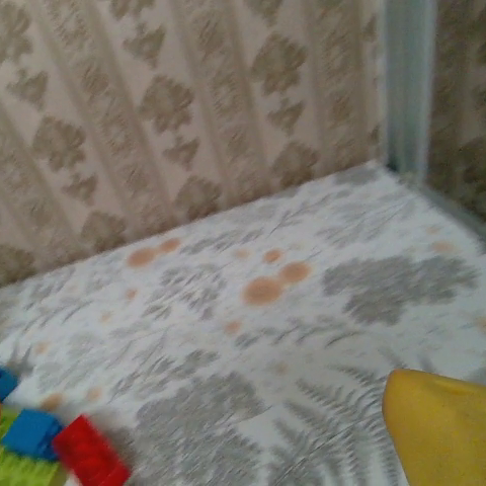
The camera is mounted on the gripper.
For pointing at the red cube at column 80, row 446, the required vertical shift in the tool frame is down.
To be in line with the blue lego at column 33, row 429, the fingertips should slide 12.5 centimetres to the left.
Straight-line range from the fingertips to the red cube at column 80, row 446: 26.3 centimetres.
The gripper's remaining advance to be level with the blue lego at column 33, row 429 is 15.9 centimetres.
